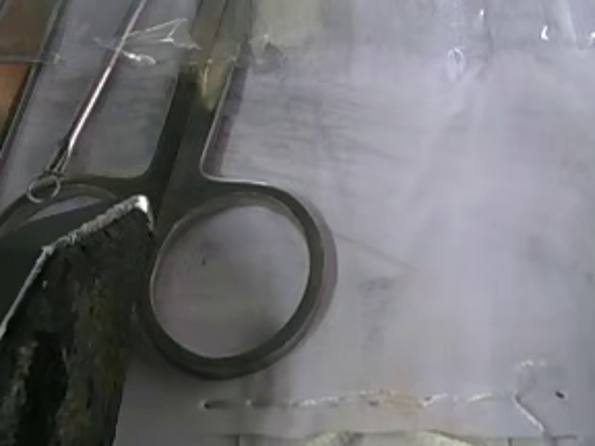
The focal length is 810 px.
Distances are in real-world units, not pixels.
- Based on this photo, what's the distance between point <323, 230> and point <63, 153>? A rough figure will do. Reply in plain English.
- They're about 37 mm apart.
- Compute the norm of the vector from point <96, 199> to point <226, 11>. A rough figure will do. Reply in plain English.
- It's about 38 mm.
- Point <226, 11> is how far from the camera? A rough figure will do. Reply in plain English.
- Maybe 125 mm.
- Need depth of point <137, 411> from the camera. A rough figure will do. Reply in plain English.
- I'd estimate 92 mm.
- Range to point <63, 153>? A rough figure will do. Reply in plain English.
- It's about 110 mm away.
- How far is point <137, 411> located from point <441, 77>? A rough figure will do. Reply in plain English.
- Looks like 62 mm.
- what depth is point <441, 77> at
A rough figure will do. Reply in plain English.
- 116 mm from the camera.
